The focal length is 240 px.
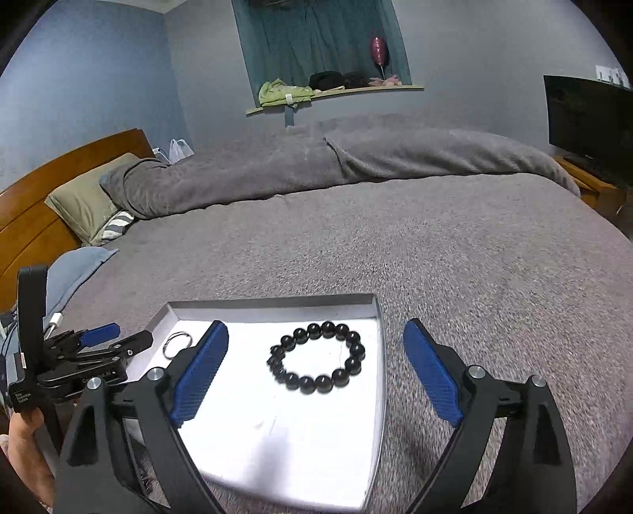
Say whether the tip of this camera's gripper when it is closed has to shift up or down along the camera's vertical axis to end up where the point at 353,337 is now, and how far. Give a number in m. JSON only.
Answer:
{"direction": "down", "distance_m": 0.035}

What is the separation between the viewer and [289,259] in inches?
15.17

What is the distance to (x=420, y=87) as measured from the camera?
1.599 metres

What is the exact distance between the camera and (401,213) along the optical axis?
1.405ft

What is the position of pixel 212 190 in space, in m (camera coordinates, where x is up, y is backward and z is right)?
(0.228, -0.737, -0.335)

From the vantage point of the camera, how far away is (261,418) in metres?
0.175

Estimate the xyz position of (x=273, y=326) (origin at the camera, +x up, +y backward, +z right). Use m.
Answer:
(-0.076, -0.268, -0.045)

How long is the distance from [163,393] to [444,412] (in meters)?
0.094

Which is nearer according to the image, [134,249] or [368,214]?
[368,214]

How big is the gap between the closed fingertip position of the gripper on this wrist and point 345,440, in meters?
0.103

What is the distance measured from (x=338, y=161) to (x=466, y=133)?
40.9cm

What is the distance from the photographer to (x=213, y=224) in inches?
23.83

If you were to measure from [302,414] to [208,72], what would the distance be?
2628 millimetres

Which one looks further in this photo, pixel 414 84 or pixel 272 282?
pixel 414 84

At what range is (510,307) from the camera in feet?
0.641

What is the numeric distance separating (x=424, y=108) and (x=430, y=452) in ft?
7.755

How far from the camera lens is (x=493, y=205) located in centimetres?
37.8

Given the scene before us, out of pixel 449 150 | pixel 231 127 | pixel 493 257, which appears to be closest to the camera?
pixel 493 257

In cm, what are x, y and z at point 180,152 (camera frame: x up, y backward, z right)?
(92.5, -174.4, -115.6)

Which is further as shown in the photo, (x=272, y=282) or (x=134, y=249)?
(x=134, y=249)

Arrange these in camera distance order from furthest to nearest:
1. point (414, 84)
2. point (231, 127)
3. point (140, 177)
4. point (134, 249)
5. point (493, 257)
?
point (231, 127) → point (414, 84) → point (140, 177) → point (134, 249) → point (493, 257)

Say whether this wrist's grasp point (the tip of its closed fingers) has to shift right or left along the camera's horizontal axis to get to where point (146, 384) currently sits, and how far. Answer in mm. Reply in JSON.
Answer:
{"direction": "left", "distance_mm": 58}

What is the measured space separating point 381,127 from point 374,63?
6.223 ft

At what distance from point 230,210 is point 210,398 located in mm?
557

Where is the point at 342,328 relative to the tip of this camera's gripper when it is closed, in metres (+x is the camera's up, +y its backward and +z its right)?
(-0.030, -0.096, 0.026)

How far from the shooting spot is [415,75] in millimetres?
1552

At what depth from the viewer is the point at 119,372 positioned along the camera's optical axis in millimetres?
126
